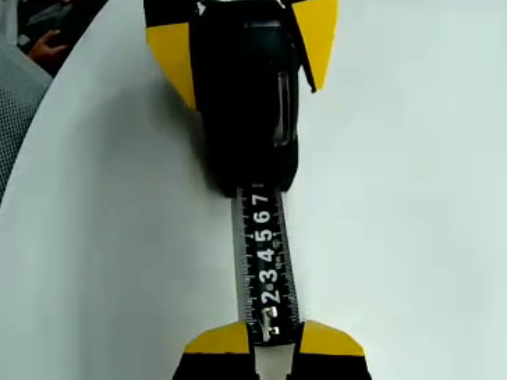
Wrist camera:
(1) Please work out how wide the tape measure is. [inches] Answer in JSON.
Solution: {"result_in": 0.9}
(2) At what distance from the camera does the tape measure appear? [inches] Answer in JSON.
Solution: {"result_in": 5.6}
